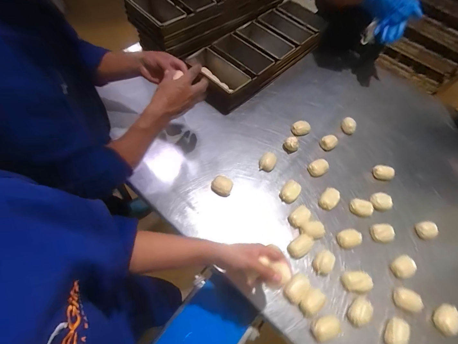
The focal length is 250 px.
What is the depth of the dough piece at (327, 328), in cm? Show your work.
Edge pixels: (312, 333), (340, 322)
Real size ≈ 6.4 cm
Apparent size = √((340 − 312)² + (333 − 322)²) = 30 px
Distance = focal length × real size ÷ apparent size = 250 × 6.4 ÷ 30 = 53.3 cm
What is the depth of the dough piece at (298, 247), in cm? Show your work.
Edge pixels: (289, 254), (312, 238)
Real size ≈ 7.0 cm
Apparent size = √((312 − 289)² + (254 − 238)²) = 28 px
Distance = focal length × real size ÷ apparent size = 250 × 7.0 ÷ 28 = 62.5 cm
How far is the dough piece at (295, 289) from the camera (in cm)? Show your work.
Edge pixels: (305, 276), (288, 300)
Real size ≈ 6.9 cm
Apparent size = √((305 − 288)² + (300 − 276)²) = 29 px
Distance = focal length × real size ÷ apparent size = 250 × 6.9 ÷ 29 = 59.5 cm
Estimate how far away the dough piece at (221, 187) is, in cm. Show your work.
Edge pixels: (210, 185), (232, 185)
Real size ≈ 6.0 cm
Apparent size = 232 − 210 = 22 px
Distance = focal length × real size ÷ apparent size = 250 × 6.0 ÷ 22 = 68.2 cm
